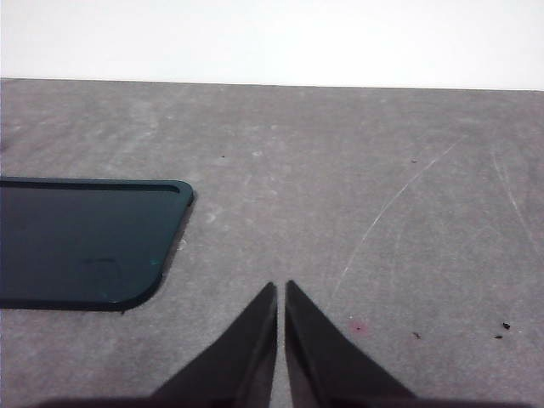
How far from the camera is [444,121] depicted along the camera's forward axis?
0.561 metres

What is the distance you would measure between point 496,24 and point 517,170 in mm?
321

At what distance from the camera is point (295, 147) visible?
0.483 meters

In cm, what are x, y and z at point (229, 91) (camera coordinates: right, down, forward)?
(-8.6, -19.3, 66.4)

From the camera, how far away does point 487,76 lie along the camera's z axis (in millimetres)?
667

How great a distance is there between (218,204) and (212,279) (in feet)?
0.335

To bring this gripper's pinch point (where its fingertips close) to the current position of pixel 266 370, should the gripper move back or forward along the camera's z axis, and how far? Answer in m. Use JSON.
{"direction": "back", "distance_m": 0.027}

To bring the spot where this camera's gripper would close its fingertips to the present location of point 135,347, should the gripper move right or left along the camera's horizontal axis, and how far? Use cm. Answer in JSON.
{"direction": "left", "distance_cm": 9.0}

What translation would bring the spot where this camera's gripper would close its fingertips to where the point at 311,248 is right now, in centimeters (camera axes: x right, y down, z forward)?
(2.6, 0.9, 19.6)

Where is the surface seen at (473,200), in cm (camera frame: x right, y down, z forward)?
(19.4, -0.3, 38.4)

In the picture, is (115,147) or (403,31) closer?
(115,147)

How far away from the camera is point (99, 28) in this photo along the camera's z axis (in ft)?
2.125

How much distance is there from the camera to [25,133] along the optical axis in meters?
0.506

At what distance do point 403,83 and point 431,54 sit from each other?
0.062 metres

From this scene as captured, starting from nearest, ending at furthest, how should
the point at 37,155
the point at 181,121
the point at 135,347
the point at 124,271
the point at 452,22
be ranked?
the point at 135,347 → the point at 124,271 → the point at 37,155 → the point at 181,121 → the point at 452,22

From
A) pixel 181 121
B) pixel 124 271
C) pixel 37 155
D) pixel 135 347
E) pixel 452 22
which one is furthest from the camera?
pixel 452 22

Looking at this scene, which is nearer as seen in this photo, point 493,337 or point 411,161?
point 493,337

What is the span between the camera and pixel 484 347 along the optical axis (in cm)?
24.1

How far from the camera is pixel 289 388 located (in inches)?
8.53

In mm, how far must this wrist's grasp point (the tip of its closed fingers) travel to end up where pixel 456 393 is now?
156

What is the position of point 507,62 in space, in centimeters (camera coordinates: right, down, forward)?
(38.8, -23.8, 65.2)

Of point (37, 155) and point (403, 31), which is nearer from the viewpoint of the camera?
point (37, 155)

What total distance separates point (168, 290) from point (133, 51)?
535 millimetres

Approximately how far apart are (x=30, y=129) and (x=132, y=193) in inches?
9.76

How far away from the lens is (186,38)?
65.1cm

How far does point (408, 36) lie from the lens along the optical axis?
0.635m

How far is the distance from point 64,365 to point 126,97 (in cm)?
50.2
